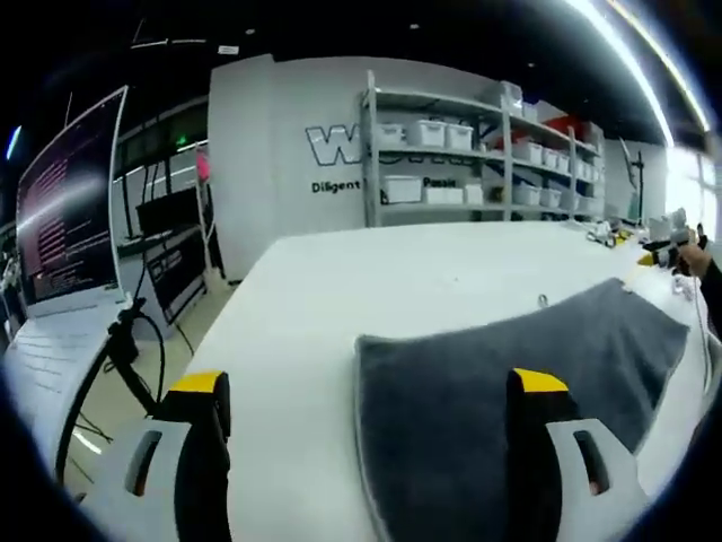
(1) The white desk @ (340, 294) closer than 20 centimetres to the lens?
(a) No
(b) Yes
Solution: (a)
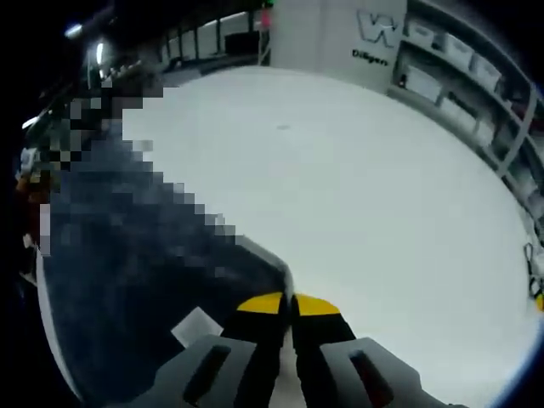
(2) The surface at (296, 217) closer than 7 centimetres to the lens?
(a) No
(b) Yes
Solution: (a)
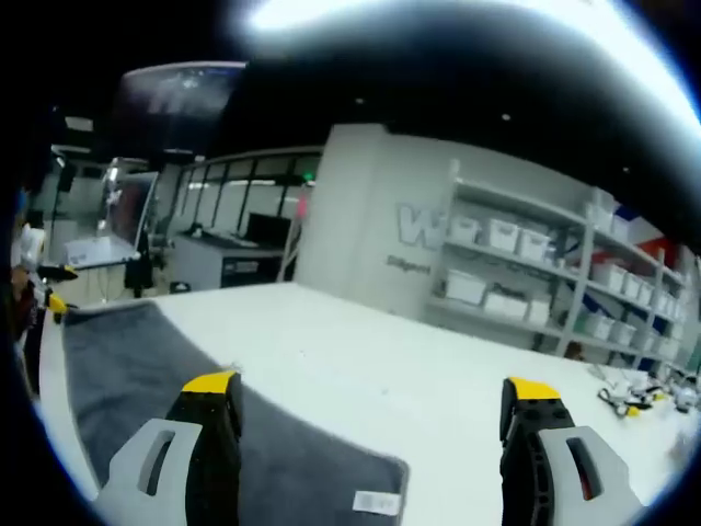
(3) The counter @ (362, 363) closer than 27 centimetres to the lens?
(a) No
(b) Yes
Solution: (a)
